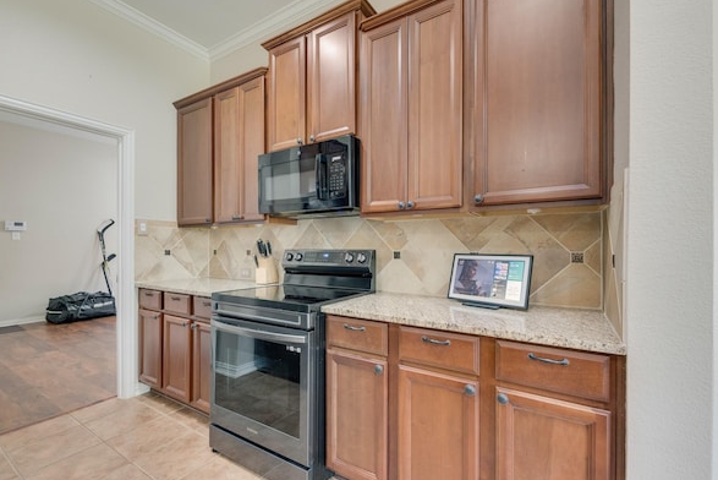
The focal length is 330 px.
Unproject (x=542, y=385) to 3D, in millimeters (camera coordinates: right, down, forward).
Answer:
(621, 490, 1100)

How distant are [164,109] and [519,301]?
124 inches

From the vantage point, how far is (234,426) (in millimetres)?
1811

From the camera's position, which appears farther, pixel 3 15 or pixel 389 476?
pixel 3 15

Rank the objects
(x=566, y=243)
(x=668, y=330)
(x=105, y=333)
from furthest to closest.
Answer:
1. (x=105, y=333)
2. (x=566, y=243)
3. (x=668, y=330)

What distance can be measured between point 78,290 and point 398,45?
6387 millimetres

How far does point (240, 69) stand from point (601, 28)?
2.79m

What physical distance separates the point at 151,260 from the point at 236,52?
2017mm

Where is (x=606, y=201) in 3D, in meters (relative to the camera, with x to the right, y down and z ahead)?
(0.96, -0.15, 1.28)

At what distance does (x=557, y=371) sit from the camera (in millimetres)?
1077

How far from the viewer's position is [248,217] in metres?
2.44

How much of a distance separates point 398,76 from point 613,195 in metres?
1.14

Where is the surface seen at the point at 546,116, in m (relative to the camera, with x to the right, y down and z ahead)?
(0.78, -0.51, 1.38)

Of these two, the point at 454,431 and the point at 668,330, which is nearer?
the point at 668,330

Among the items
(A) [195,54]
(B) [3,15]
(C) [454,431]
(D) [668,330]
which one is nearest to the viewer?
(D) [668,330]

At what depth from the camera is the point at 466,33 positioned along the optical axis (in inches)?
61.7

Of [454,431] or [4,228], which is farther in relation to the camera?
[4,228]

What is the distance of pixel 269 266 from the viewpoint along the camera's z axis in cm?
259

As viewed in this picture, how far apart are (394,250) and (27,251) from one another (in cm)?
589

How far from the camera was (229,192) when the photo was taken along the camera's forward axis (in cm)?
258

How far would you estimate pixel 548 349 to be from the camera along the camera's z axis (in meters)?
1.09

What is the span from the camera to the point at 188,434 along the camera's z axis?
2.09 metres

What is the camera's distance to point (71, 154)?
541 centimetres
